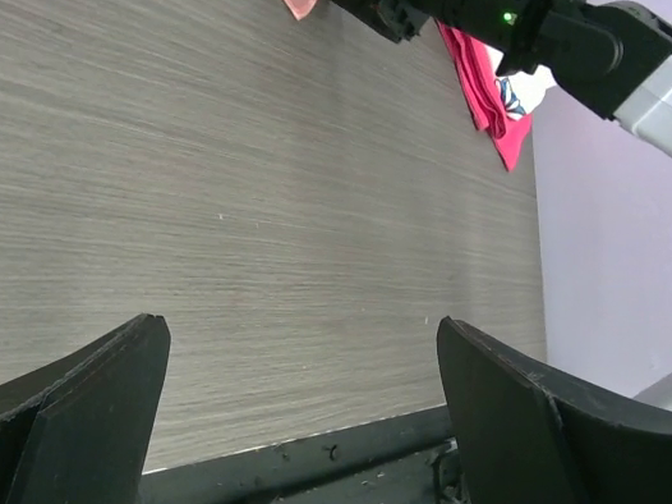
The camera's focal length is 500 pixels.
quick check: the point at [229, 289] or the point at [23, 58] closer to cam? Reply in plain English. The nearer one is the point at [23, 58].
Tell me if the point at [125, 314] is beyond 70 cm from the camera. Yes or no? No.
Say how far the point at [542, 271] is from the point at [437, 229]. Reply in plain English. Straight line: 31.6 cm.
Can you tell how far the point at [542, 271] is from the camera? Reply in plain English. Somewhere near 82.0 cm.
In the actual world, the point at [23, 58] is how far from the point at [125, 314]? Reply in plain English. Best guess: 16.0 cm.
